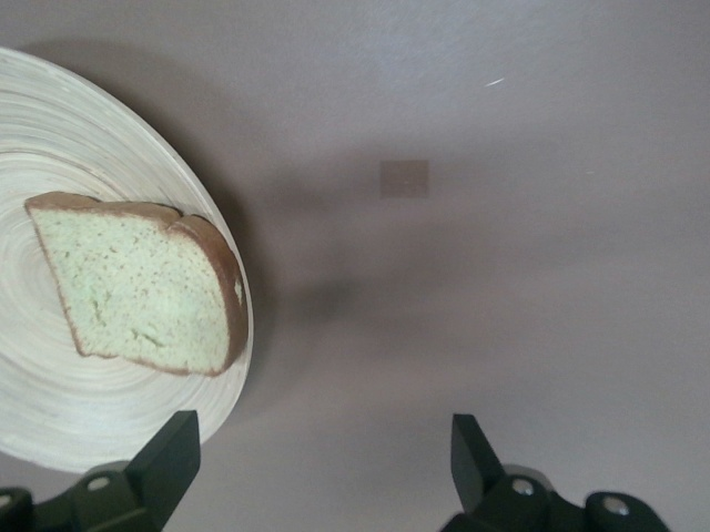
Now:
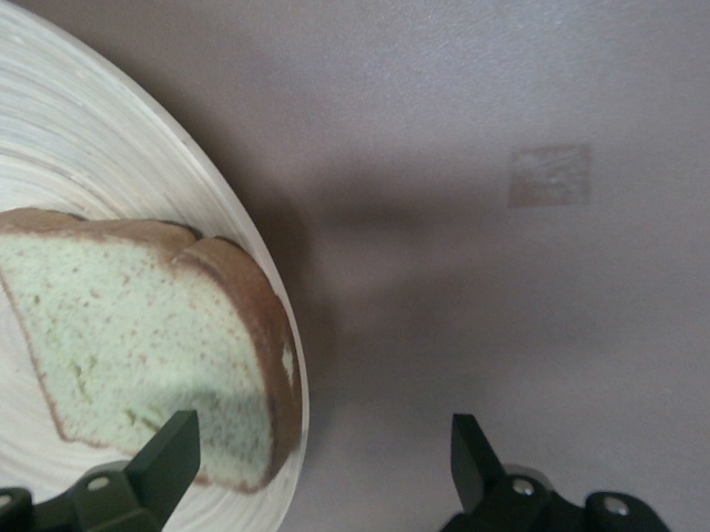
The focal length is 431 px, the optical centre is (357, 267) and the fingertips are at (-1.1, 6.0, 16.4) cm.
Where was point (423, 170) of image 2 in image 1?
[327, 172]
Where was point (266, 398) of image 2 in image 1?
[225, 311]
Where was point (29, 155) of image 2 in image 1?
[60, 156]
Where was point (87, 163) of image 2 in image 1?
[103, 163]
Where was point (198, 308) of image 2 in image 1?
[183, 257]
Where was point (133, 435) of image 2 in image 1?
[136, 345]
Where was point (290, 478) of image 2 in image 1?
[242, 369]
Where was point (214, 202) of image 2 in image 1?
[191, 192]
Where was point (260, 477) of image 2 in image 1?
[222, 363]
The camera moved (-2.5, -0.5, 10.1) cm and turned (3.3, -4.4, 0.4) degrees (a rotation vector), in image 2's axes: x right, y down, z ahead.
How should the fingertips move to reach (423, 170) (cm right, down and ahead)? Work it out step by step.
In image 1: (327, 172)
Lens distortion: small
With the camera's turn undone = (327, 172) rotated by (-3.3, 4.4, -0.4) degrees = (360, 198)
Parallax in x = 360 - 423 = -63 px
Pixels from centre = 360 - 357 = 3 px
Depth = (focal length × move right - pixels from centre × move ahead) / parallax = (431 × (-2.5) - 3 × 10.1) / (-63) = (-1077.5 - 30.3) / (-63) = -1107.8 / (-63) = 17.6 cm
Right of the camera = (x - centre x) × depth / focal length = (423 - 357) × 17.6 / 431 = 2.7 cm
Down from the camera = (y - centre y) × depth / focal length = (170 - 267) × 17.6 / 431 = -4.0 cm
Offset = (right, down, depth) - fingertips = (2.7, -4.0, 17.6) - (-1.1, 6.0, 16.4) = (3.8, -10.0, 1.2) cm
If I closed now, would that point be between the fingertips? no
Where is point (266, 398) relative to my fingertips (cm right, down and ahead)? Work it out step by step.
In image 1: (225, 311)
Lens distortion: small
With the camera's turn undone = (225, 311) rotated by (-3.3, 4.4, -0.4) degrees = (260, 336)
Parallax in y = 336 - 398 = -62 px
Pixels from centre = 336 - 267 = 69 px
Depth = (focal length × move down - pixels from centre × move ahead) / parallax = (431 × (-0.5) - 69 × 10.1) / (-62) = (-215.5 - 696.9) / (-62) = -912.4 / (-62) = 14.7 cm
Right of the camera = (x - centre x) × depth / focal length = (266 - 357) × 14.7 / 431 = -3.1 cm
Down from the camera = (y - centre y) × depth / focal length = (398 - 267) × 14.7 / 431 = 4.5 cm
Offset = (right, down, depth) - fingertips = (-3.1, 4.5, 14.7) - (-1.1, 6.0, 16.4) = (-2.0, -1.5, -1.7) cm
If I closed now, would that point be between the fingertips? maybe
